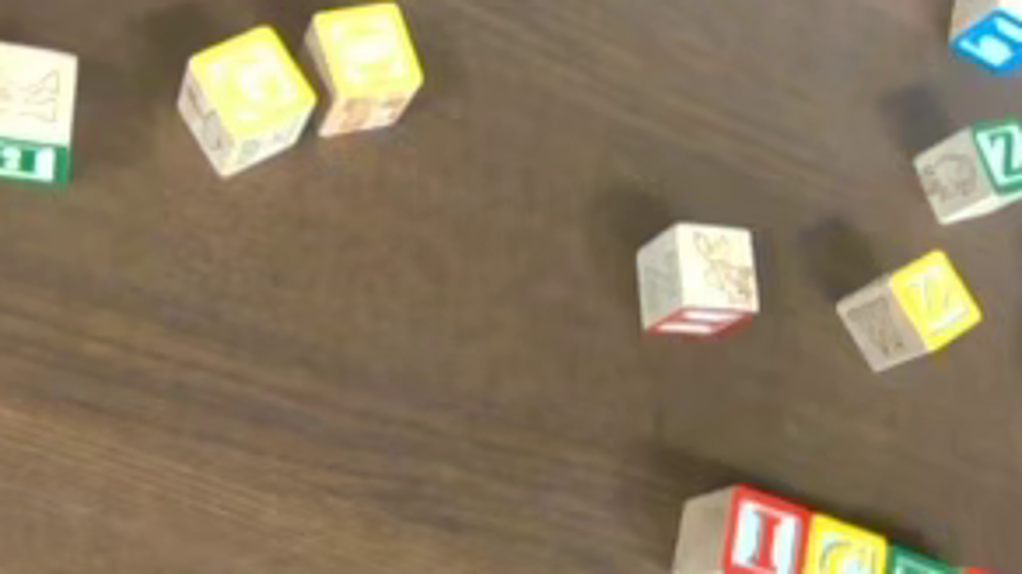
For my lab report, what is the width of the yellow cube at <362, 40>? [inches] 1.2
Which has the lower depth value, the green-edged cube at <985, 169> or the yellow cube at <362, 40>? yellow cube
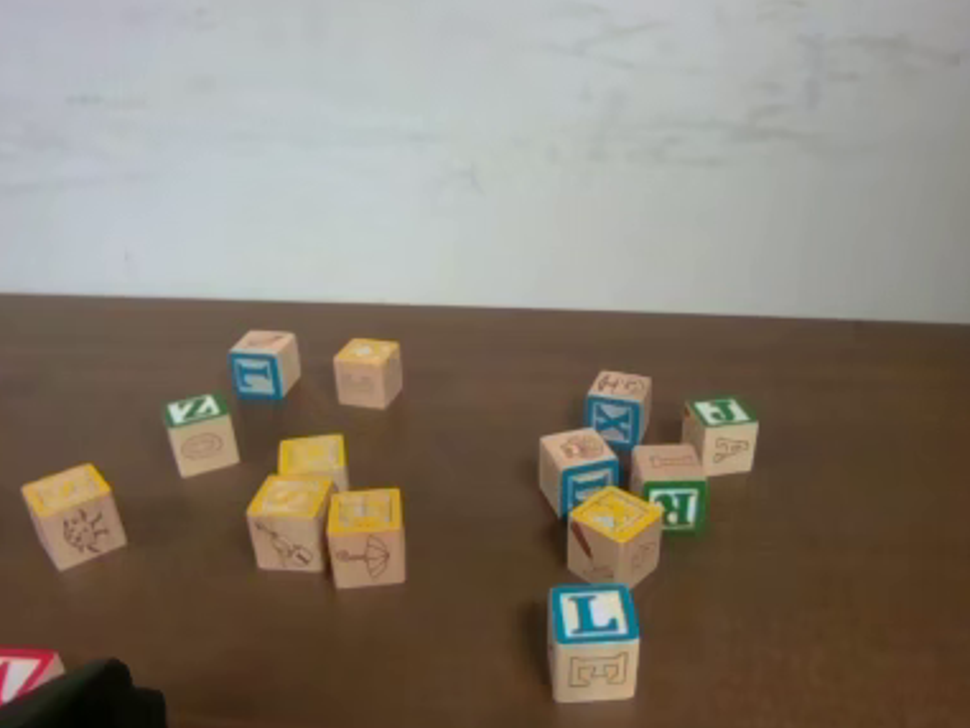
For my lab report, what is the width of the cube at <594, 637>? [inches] 1.3
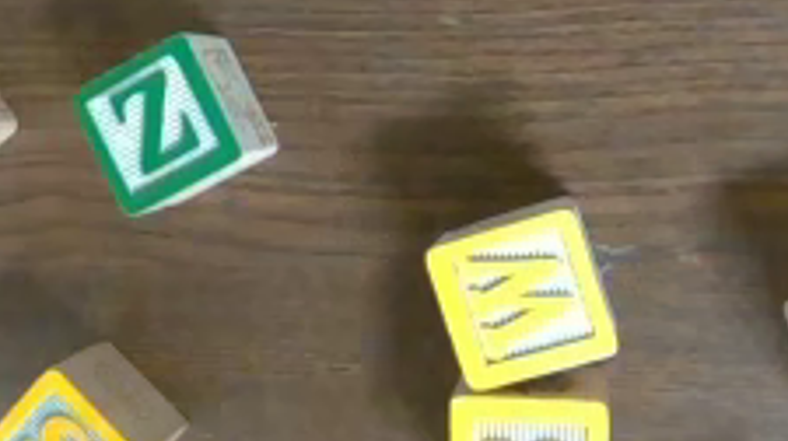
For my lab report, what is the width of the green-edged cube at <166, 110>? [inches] 1.4
